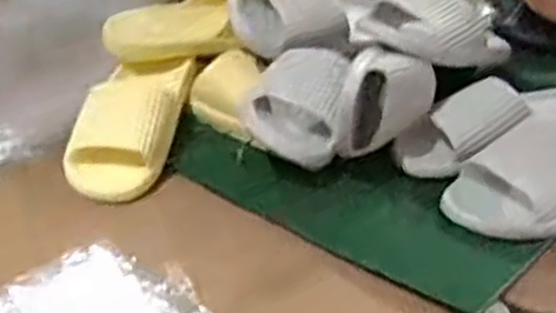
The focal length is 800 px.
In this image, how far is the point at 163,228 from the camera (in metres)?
0.780

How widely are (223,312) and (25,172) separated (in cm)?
30.9

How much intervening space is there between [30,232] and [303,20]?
38.7cm

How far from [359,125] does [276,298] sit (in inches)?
8.48

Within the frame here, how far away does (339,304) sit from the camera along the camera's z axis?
26.61 inches

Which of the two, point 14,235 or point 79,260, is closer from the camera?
point 79,260

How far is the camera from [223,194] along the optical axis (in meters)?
0.830

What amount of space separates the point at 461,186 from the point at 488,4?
1.830 ft

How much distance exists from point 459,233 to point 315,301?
174 millimetres

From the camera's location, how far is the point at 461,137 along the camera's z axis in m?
0.846

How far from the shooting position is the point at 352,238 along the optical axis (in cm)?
79.1

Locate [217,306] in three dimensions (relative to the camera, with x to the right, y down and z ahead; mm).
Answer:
(-52, 130, 689)

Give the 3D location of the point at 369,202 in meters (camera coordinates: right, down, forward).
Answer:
(0.093, 0.047, 0.813)

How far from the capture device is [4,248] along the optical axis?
0.761 m

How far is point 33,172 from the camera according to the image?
86.1 centimetres

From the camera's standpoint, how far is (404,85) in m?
0.819

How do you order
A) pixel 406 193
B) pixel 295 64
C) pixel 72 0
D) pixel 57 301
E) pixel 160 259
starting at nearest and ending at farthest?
pixel 57 301 < pixel 160 259 < pixel 406 193 < pixel 295 64 < pixel 72 0

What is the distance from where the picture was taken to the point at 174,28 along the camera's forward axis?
0.927m

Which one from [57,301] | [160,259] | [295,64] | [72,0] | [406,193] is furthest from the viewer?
[72,0]

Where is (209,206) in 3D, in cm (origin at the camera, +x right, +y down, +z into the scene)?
(-7.0, 5.1, 81.1)

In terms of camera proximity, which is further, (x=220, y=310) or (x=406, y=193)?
(x=406, y=193)

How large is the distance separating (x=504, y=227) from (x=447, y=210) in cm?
6.0

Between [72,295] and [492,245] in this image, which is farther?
[492,245]
